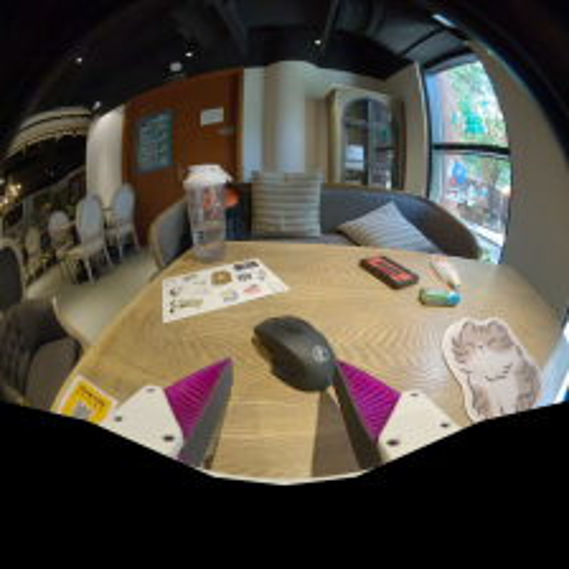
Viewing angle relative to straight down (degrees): 60
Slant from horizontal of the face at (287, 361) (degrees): 81
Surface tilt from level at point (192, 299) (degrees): 2
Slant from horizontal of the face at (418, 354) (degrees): 0
